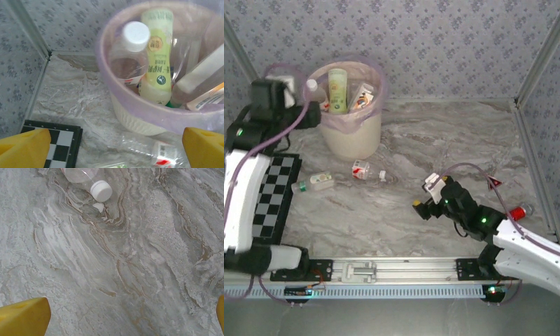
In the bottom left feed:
Tell me whether the jaws would still fall short of the small white scrap at (98, 207) once pushed 40 centimetres along their axis.
=> no
How far do I need to slide sideways to line up with the small white scrap at (98, 207), in cm?
=> 5.9 left
